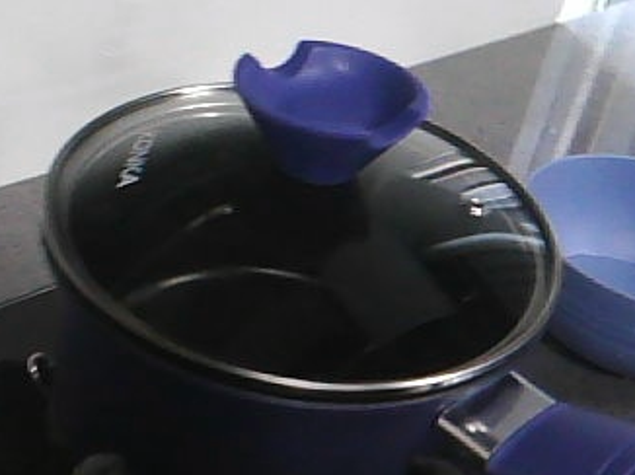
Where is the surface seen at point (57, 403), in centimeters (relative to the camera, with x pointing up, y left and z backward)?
(-5.6, 8.7, -31.9)

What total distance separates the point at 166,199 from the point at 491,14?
582 millimetres

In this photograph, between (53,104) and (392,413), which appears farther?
(53,104)

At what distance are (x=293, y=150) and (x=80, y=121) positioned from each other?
1.034 feet

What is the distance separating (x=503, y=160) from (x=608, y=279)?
0.139m

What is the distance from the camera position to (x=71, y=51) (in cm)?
54.1

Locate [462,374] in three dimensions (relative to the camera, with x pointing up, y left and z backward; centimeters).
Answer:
(-3.7, -3.9, -26.2)

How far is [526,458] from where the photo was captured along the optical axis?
0.265m

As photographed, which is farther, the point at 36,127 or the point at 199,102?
the point at 36,127

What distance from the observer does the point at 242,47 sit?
636 mm

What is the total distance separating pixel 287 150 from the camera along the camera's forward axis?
0.956 ft

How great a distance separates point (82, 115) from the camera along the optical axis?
0.570m

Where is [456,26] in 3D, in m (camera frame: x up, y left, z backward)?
(0.175, -0.115, -0.806)

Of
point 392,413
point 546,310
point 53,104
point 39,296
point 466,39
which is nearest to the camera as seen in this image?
point 392,413

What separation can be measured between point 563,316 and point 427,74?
11.92 inches

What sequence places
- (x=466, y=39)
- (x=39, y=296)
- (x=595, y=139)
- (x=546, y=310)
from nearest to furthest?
(x=546, y=310)
(x=39, y=296)
(x=595, y=139)
(x=466, y=39)

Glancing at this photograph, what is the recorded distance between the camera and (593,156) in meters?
0.560

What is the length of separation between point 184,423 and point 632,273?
0.368m

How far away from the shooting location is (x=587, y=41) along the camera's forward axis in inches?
33.77

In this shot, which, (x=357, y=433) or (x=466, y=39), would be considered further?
(x=466, y=39)

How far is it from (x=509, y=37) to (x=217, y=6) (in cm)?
32.7

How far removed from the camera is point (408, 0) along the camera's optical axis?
73.9 cm

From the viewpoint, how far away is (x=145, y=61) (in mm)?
582
